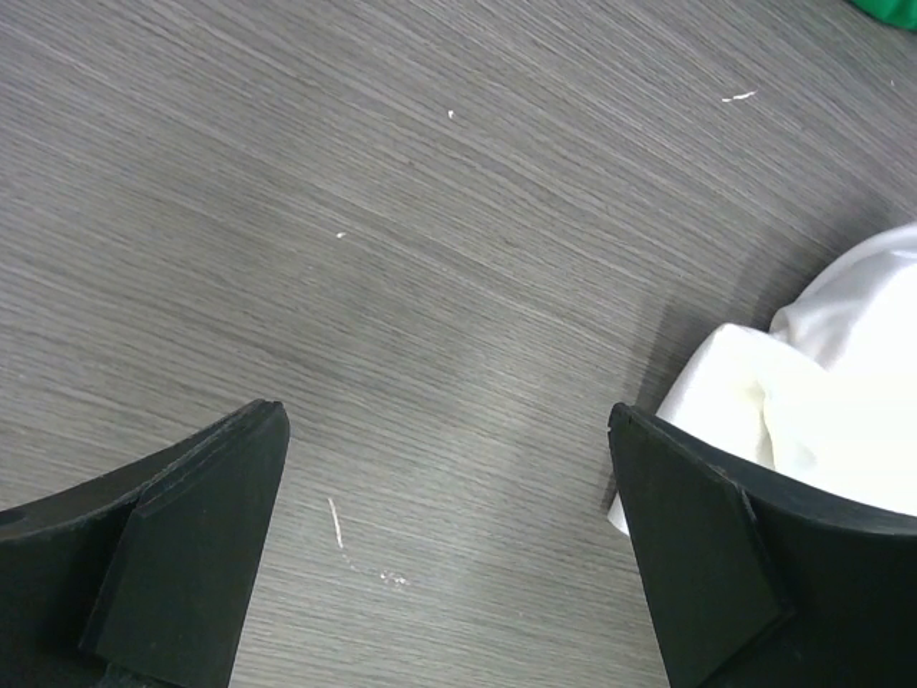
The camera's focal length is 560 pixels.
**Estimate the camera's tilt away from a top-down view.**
18 degrees

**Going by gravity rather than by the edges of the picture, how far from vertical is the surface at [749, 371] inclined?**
71 degrees

